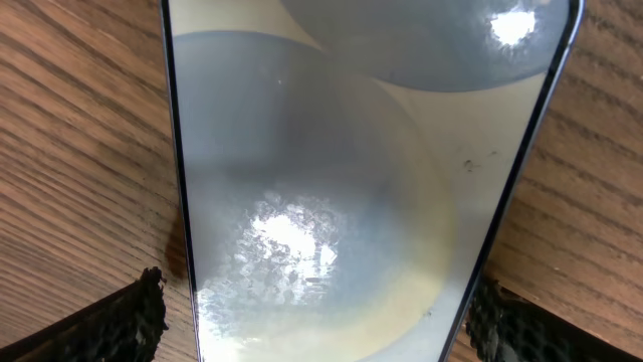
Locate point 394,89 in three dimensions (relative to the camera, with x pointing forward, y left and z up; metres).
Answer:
(0.072, -0.016, 0.020)

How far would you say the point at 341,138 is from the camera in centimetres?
7.7

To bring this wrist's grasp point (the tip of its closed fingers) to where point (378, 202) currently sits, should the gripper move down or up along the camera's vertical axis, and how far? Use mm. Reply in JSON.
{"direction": "up", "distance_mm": 28}

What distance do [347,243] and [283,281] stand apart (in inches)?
0.92

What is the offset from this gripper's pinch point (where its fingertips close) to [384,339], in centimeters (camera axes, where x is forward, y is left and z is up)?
(1.0, -2.1, -1.7)

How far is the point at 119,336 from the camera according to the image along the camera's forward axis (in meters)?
0.076

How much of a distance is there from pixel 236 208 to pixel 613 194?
0.095 metres

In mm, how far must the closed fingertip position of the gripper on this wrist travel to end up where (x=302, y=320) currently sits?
14

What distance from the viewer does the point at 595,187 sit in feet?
0.259

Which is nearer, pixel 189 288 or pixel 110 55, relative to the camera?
pixel 110 55

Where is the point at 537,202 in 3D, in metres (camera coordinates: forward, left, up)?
(0.082, -0.054, -0.005)

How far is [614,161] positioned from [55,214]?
0.149 metres

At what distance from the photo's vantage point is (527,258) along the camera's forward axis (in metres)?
0.089

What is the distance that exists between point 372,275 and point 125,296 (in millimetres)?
64

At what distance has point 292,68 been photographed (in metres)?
0.071

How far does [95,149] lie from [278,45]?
2.21 inches

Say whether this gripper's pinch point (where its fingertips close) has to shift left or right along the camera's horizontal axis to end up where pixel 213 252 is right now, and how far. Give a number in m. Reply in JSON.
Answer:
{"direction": "left", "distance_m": 0.031}

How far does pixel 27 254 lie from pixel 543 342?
144 millimetres

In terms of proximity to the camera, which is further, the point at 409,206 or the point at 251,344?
the point at 251,344

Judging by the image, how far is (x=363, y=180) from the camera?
0.082 metres

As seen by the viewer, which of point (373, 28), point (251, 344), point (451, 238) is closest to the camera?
point (373, 28)

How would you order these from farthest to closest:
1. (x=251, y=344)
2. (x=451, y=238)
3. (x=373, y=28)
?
1. (x=251, y=344)
2. (x=451, y=238)
3. (x=373, y=28)

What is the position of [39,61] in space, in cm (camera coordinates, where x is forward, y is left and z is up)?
(7.6, 6.6, 2.8)

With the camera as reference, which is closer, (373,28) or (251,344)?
(373,28)

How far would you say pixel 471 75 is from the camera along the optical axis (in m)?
0.069

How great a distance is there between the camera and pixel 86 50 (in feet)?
0.243

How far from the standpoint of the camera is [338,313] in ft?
0.332
